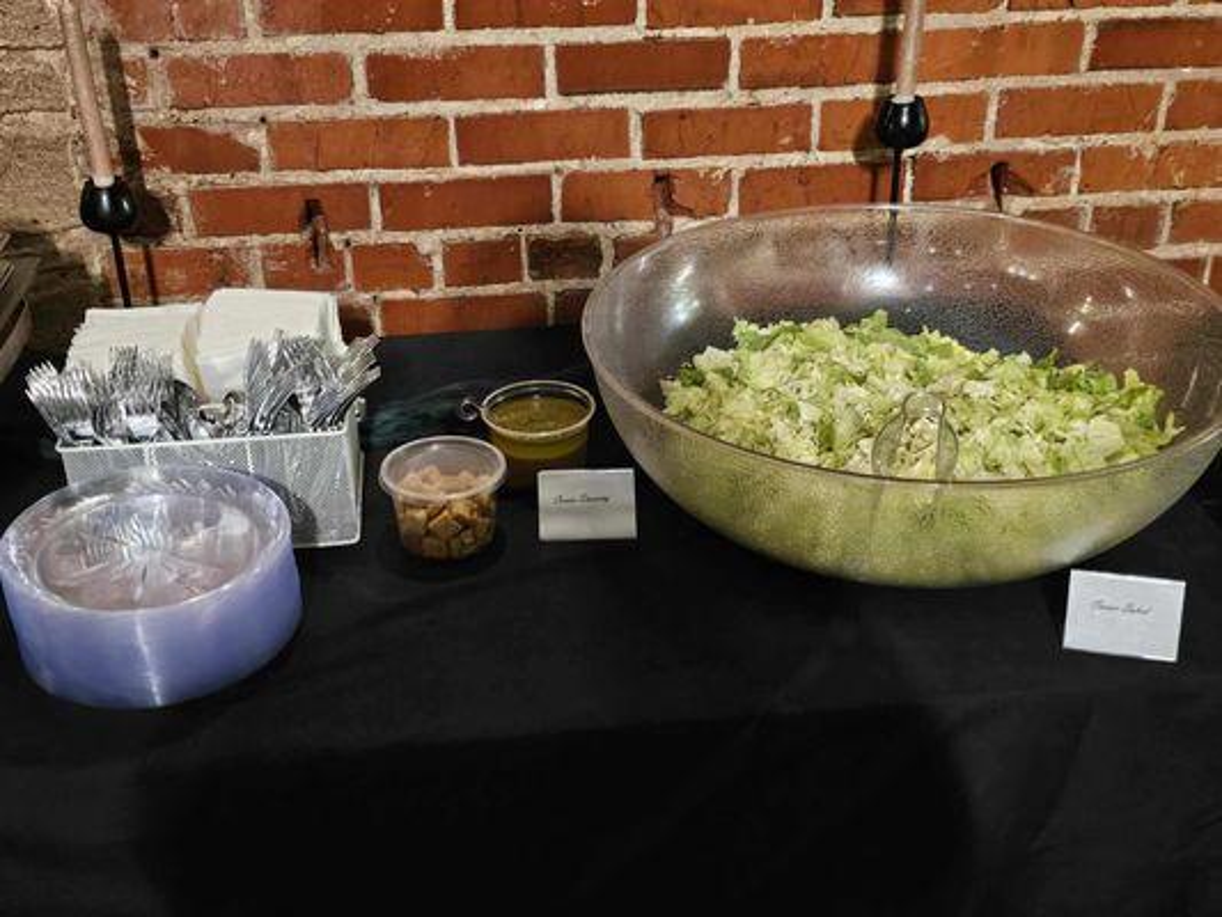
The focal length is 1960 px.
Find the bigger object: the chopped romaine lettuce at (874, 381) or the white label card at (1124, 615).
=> chopped romaine lettuce
